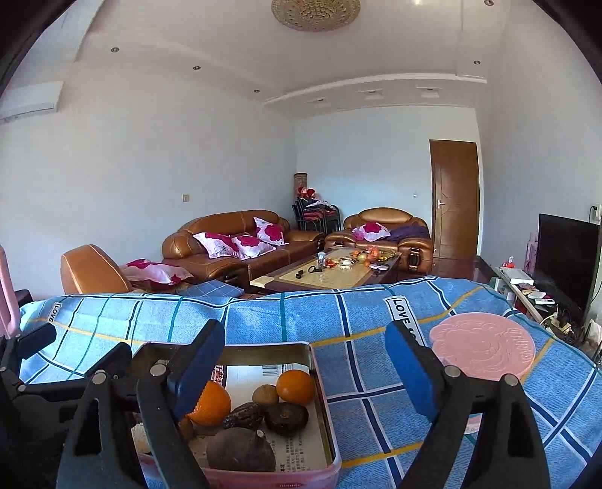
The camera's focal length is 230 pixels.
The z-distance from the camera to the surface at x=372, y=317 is 0.3 metres.
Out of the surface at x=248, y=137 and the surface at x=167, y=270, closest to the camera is the surface at x=167, y=270.
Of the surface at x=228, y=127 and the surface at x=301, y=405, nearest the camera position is the surface at x=301, y=405.
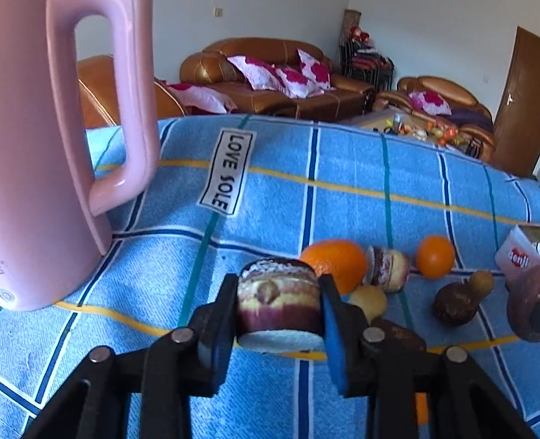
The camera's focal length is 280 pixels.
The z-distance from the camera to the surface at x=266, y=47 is 2.4 metres.
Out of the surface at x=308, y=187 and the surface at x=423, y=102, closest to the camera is the surface at x=308, y=187.
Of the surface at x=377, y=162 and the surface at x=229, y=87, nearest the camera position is the surface at x=377, y=162.
